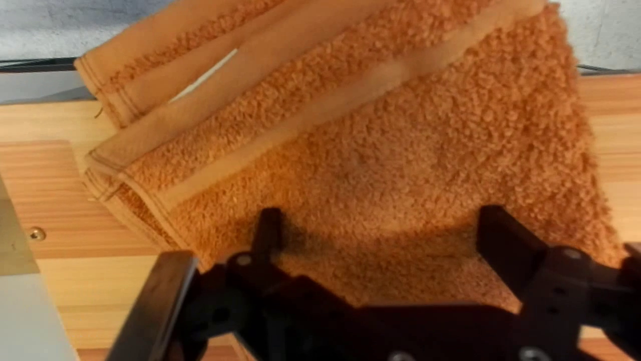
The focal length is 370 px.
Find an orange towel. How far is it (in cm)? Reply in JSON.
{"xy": [380, 166], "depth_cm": 14.9}
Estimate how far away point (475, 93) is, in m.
0.140
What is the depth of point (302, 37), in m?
0.141
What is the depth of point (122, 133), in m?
0.152
